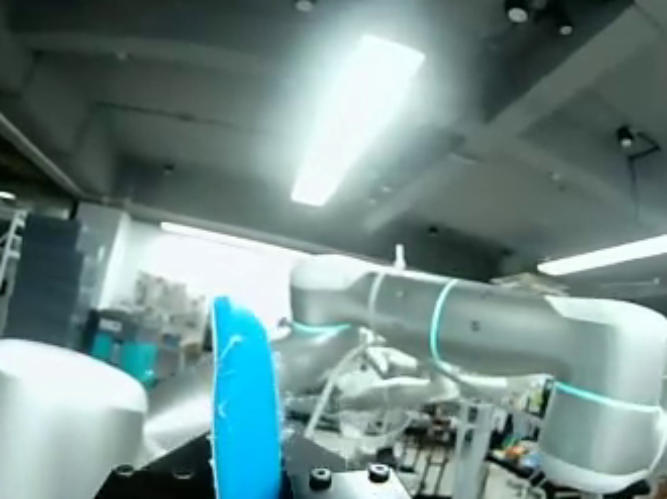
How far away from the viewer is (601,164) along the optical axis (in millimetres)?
2571

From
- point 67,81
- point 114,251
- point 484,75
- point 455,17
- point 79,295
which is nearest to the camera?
point 79,295

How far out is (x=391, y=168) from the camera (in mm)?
3431

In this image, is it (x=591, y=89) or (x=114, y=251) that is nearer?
(x=591, y=89)

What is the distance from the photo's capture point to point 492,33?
192.6 centimetres

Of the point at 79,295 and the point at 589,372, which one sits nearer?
the point at 589,372

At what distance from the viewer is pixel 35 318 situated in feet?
4.74

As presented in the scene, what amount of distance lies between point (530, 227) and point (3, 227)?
504.3 centimetres

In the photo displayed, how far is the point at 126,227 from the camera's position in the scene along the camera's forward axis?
4355 millimetres

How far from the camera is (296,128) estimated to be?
3141 millimetres

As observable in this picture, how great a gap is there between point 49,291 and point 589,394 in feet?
6.00

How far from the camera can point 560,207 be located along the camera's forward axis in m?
3.24

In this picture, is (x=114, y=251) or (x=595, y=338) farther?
(x=114, y=251)

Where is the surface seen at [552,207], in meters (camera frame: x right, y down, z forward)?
(1.885, -0.380, 3.295)

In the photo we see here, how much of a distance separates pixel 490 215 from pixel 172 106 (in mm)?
2880

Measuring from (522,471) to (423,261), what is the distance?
2.94m

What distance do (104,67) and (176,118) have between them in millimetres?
768

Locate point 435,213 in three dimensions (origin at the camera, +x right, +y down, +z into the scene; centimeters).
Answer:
(97.6, -34.8, 398.0)

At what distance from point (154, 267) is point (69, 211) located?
4.029 ft

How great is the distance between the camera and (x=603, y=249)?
3.13 m

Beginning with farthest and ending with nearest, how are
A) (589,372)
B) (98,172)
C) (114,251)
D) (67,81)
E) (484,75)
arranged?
(114,251)
(98,172)
(67,81)
(484,75)
(589,372)

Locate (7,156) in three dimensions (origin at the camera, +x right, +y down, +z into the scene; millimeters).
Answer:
(-3351, -1071, 3453)

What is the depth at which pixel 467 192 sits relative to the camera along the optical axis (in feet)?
11.46
